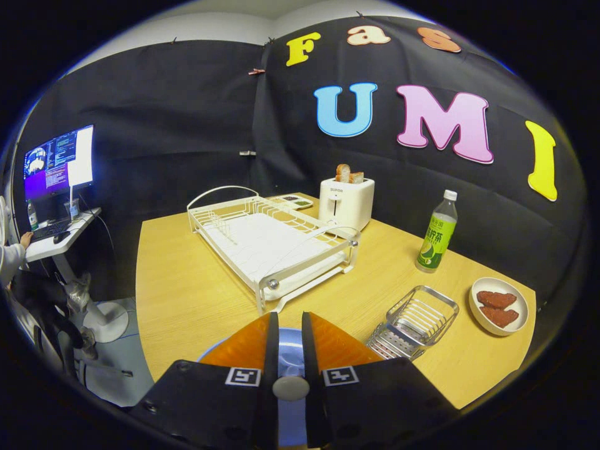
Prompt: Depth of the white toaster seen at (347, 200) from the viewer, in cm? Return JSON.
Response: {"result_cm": 52.8}

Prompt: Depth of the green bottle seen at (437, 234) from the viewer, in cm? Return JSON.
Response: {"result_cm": 38.1}

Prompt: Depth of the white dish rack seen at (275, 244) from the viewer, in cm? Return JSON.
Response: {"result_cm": 52.1}

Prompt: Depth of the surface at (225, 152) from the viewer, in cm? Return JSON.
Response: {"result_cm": 107.3}

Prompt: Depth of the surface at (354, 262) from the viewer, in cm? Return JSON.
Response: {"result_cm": 44.0}

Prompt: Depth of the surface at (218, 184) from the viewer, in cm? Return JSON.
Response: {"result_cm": 112.2}

